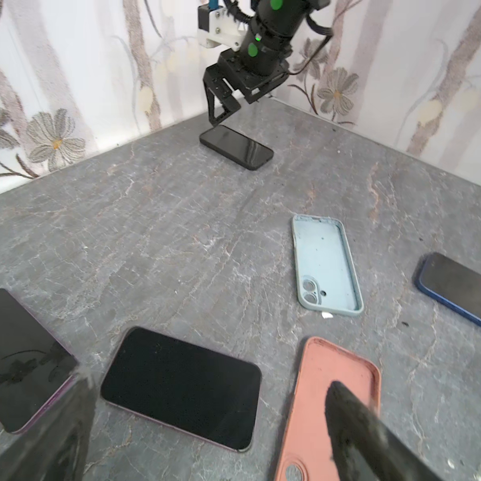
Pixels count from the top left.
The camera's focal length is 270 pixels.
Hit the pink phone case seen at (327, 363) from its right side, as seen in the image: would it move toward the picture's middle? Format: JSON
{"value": "yes"}

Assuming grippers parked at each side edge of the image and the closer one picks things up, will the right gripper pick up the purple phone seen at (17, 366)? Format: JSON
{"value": "no"}

